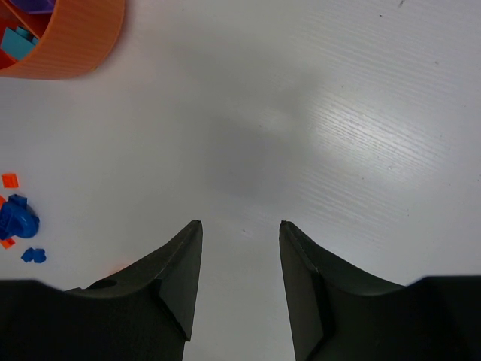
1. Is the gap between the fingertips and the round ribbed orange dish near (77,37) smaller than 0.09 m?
no
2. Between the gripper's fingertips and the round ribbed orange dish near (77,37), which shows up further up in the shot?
the round ribbed orange dish near (77,37)
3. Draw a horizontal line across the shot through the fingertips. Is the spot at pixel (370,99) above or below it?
above
